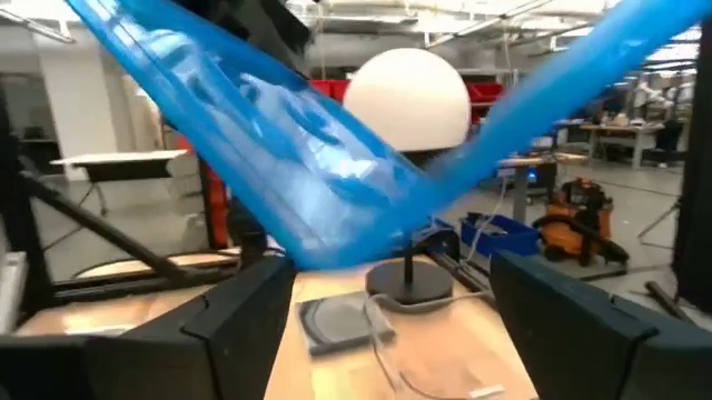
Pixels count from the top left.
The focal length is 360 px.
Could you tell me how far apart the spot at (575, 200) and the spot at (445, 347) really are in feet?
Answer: Looks like 8.5 feet.
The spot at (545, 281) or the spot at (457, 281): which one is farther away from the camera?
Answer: That would be the spot at (457, 281).
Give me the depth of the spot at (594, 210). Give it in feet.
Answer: It's roughly 8.3 feet from the lens.
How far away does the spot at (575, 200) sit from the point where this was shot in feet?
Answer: That's 8.6 feet.
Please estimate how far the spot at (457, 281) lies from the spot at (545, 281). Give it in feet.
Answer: The distance is about 2.0 feet.
